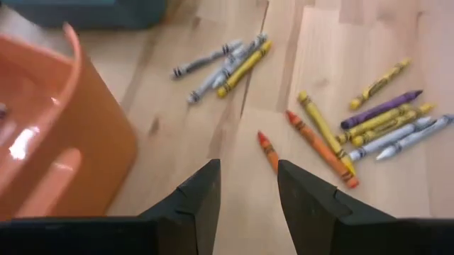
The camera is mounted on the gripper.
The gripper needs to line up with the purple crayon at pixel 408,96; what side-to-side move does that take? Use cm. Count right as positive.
16.8

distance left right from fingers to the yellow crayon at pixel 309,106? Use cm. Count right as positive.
6.9

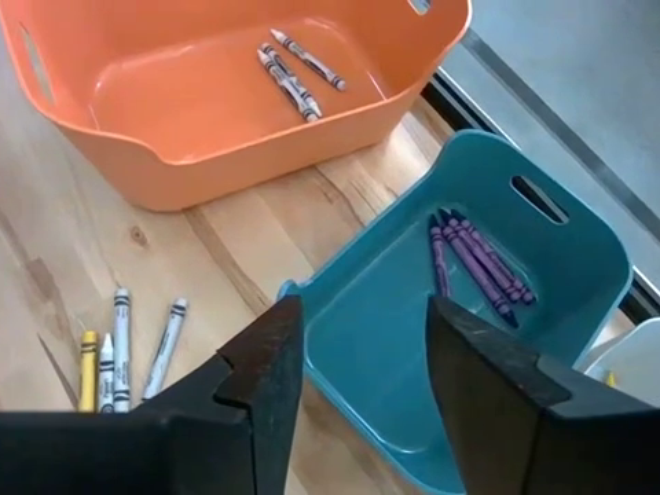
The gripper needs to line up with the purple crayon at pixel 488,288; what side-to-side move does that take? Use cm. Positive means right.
10.5

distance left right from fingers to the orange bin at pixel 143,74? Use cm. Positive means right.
-17.0

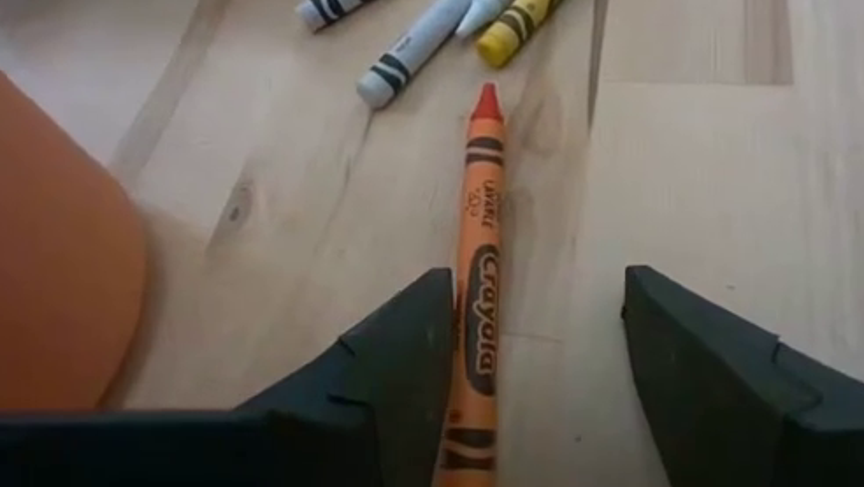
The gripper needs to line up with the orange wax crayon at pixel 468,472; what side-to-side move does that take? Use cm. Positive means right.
-1.4

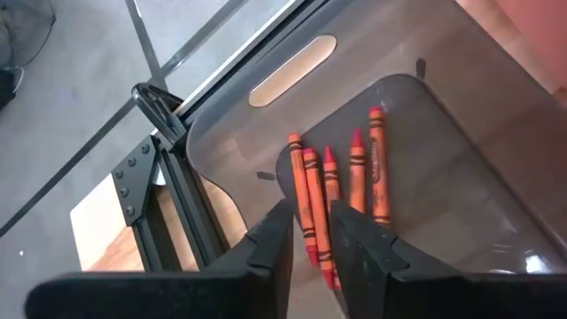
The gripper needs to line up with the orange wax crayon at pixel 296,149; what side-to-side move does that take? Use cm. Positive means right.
-0.3

